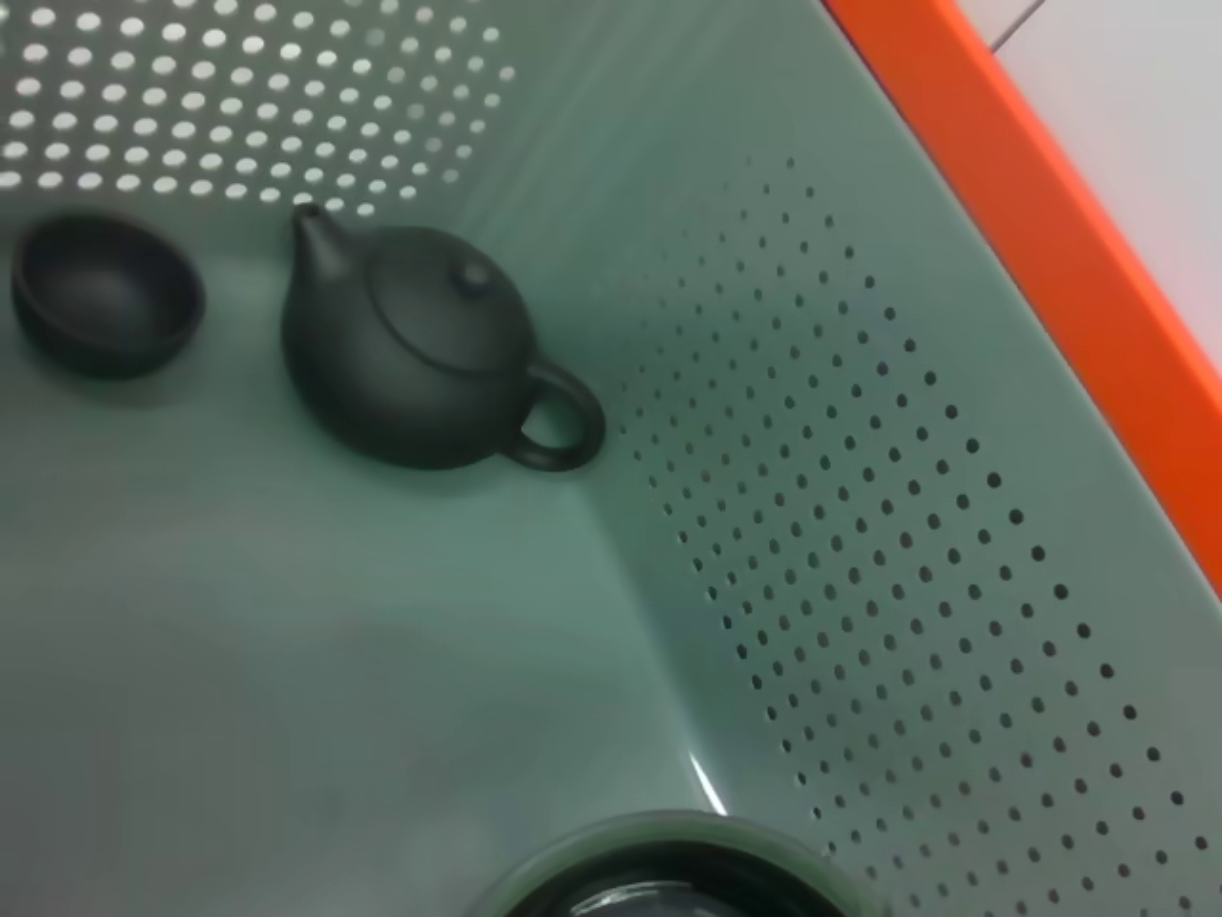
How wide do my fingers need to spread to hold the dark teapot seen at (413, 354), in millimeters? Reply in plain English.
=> The real-world width of the dark teapot seen at (413, 354) is close to 90 mm.
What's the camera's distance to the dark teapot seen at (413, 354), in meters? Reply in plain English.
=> From where the picture was taken, the dark teapot seen at (413, 354) is about 0.328 m away.
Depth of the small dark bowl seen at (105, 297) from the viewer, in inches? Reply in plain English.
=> The small dark bowl seen at (105, 297) sits 12.4 in from the camera.
